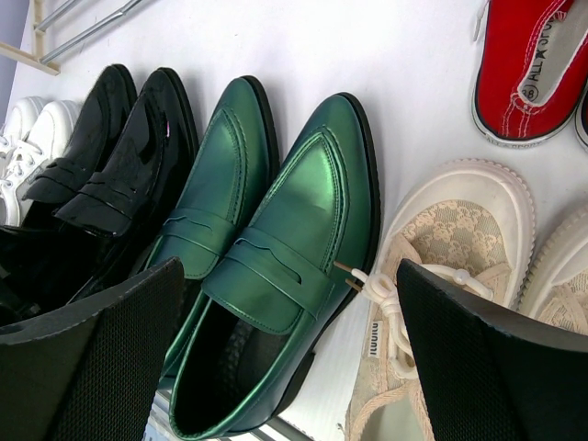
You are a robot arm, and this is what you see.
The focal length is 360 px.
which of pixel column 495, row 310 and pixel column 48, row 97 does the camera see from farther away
pixel column 48, row 97
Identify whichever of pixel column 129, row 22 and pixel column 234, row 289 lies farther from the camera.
pixel column 129, row 22
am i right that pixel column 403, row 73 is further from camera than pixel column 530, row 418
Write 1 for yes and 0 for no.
1
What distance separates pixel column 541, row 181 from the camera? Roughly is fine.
249 millimeters
